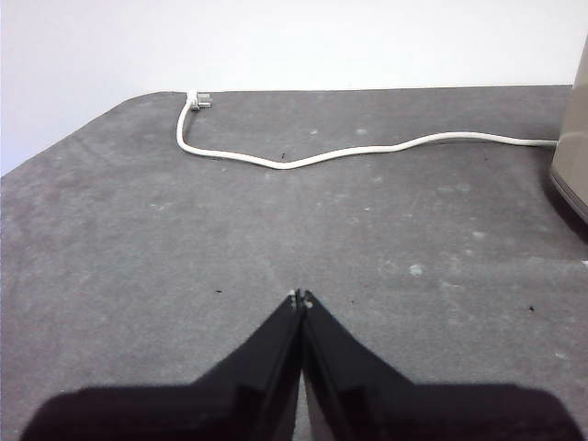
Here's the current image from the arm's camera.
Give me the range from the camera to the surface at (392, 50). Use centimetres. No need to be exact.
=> I'd estimate 70 cm.
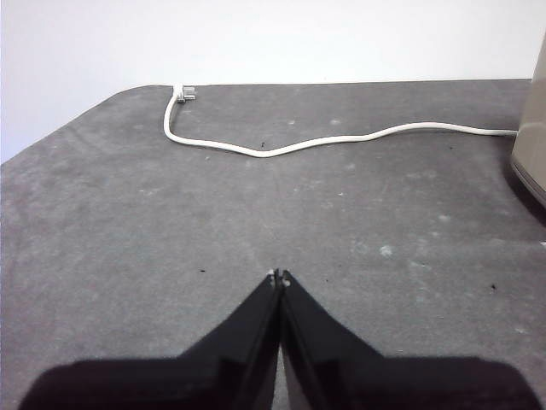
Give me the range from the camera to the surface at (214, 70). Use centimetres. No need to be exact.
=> I'd estimate 75 cm.
